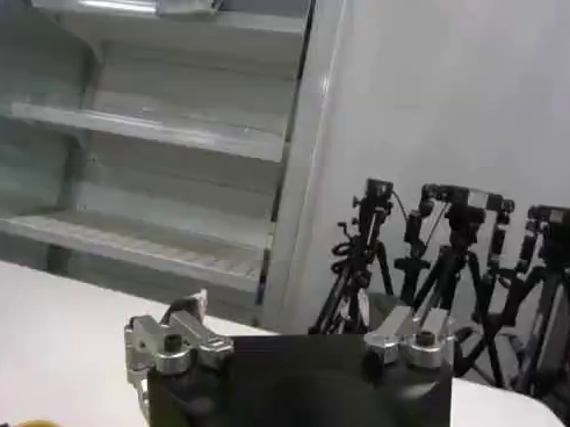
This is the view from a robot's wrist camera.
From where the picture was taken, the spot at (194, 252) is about 1.22 m away.
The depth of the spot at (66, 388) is 0.36 m.
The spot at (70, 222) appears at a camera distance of 1.30 m.
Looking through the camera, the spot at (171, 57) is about 1.48 m away.
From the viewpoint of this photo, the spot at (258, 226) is 1.42 m away.
